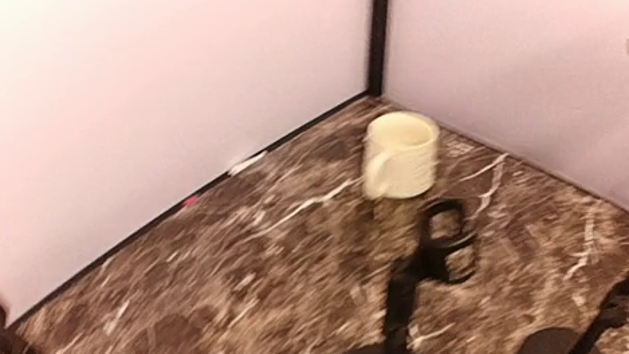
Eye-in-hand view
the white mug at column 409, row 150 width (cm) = 9.8
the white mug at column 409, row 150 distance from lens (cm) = 59.7
